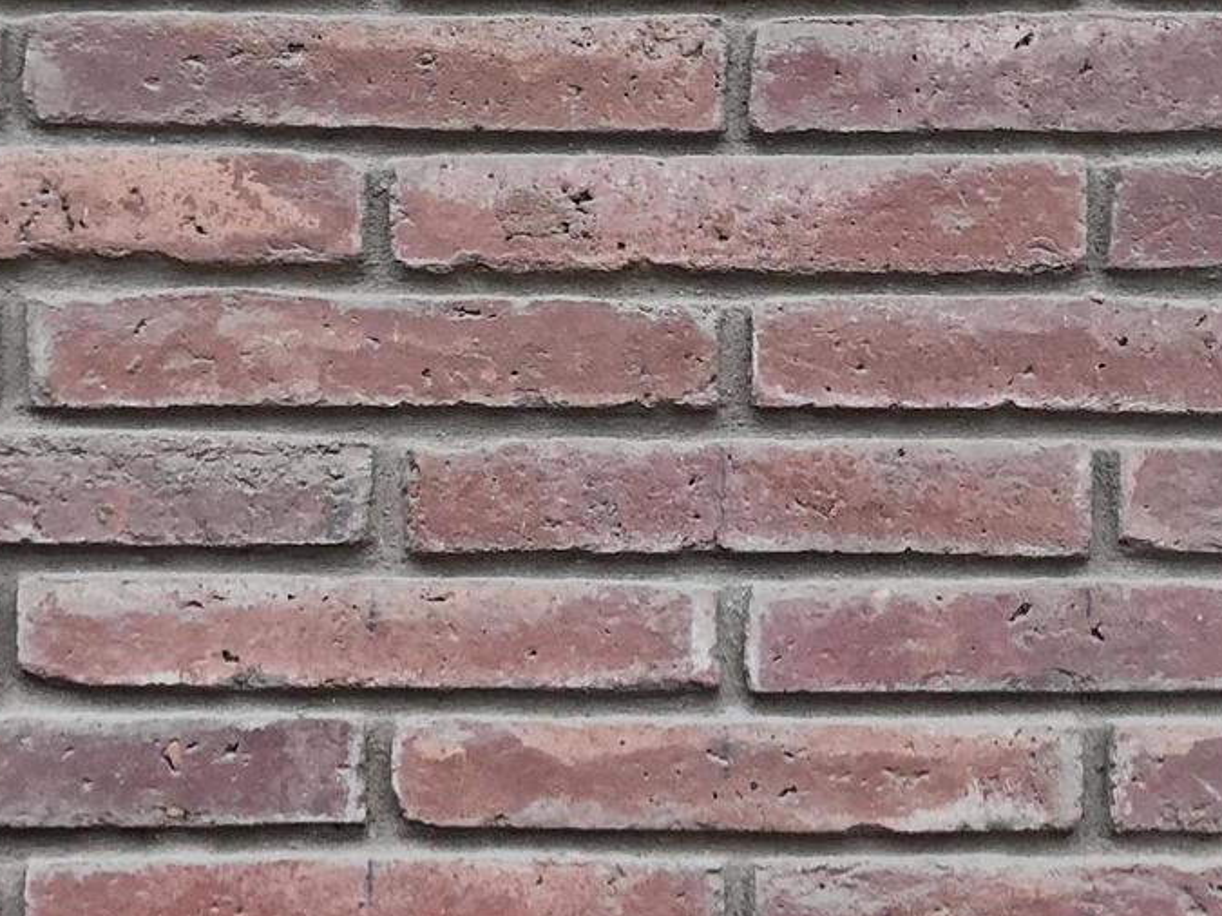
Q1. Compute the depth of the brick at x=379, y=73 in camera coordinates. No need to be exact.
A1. approximately 29 inches

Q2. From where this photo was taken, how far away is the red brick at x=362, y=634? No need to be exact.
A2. approximately 29 inches

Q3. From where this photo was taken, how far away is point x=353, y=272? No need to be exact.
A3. approximately 30 inches

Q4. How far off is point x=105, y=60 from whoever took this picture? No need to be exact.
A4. approximately 29 inches

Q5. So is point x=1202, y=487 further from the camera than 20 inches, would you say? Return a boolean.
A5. true

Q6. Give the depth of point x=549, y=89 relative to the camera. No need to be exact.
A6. approximately 29 inches

